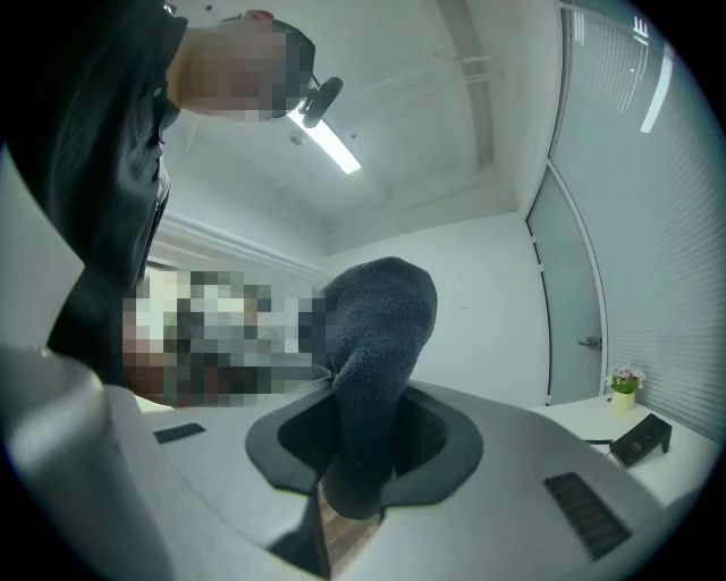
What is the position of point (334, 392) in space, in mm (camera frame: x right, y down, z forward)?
(-15, 53, 80)

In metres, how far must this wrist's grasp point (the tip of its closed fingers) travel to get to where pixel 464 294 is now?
2.090

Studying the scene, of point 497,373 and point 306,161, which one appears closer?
point 497,373

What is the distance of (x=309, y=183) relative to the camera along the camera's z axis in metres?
2.394

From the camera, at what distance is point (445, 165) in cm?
214.3

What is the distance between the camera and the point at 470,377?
1.593 metres

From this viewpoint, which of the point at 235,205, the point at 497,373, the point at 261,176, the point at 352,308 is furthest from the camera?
the point at 261,176

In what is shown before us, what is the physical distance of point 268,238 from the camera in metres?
2.310

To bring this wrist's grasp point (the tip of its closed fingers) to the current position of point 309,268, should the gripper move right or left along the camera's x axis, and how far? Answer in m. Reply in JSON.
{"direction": "left", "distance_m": 0.861}

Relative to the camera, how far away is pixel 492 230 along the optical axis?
5.738 ft

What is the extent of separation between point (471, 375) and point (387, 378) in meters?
2.115

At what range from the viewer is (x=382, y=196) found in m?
2.634

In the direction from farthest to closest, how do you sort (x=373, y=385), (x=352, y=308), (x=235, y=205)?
(x=235, y=205)
(x=352, y=308)
(x=373, y=385)

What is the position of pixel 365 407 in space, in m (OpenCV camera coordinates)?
(0.001, 0.057, 0.074)

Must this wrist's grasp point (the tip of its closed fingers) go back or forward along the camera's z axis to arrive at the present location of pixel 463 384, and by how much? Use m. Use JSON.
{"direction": "forward", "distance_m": 1.503}

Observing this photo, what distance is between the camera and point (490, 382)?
1.463 metres

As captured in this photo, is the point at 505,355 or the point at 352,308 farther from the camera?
the point at 505,355

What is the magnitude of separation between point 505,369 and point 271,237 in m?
3.472

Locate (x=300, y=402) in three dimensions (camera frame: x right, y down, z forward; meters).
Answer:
(-0.030, 0.053, 0.069)

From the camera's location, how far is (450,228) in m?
2.064

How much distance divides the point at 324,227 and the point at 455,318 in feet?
9.283

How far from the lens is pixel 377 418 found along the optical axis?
7.4 centimetres

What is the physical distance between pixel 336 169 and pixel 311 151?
0.449 meters

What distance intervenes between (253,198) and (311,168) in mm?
963

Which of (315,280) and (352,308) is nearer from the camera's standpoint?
(352,308)

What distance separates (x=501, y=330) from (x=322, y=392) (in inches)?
83.81

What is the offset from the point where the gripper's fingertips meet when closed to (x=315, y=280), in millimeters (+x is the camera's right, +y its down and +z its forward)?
(-836, -223, 2835)
